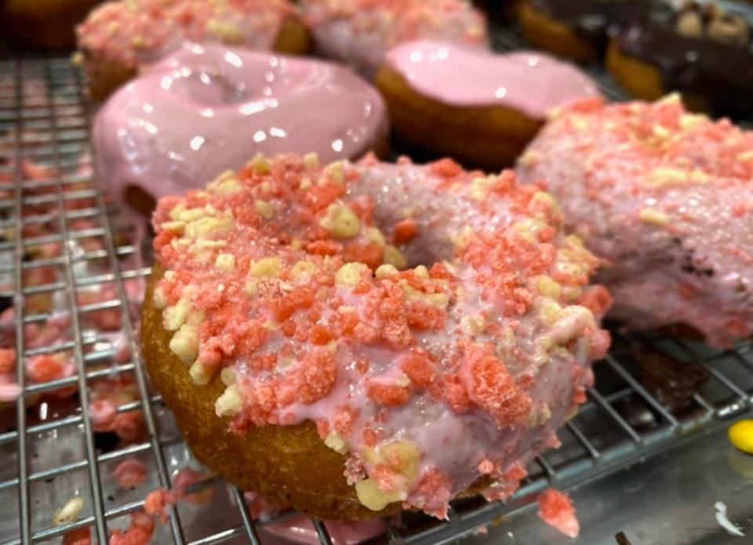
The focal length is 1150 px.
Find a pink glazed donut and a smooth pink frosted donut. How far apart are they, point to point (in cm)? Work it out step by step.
Pink glazed donut: at (370, 331), depth: about 24.0 cm
Smooth pink frosted donut: at (230, 117), depth: about 33.2 cm
Difference in the image plane: about 7.0 cm
Depth difference = 33.2 - 24.0 = 9.2 cm
Distance = sqrt(difference in the image plane^2 + depth difference^2) = sqrt(7.0^2 + 9.2^2) = 11.6 cm
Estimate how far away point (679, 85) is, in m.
0.397
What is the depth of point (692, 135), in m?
0.316
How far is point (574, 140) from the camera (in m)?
0.323
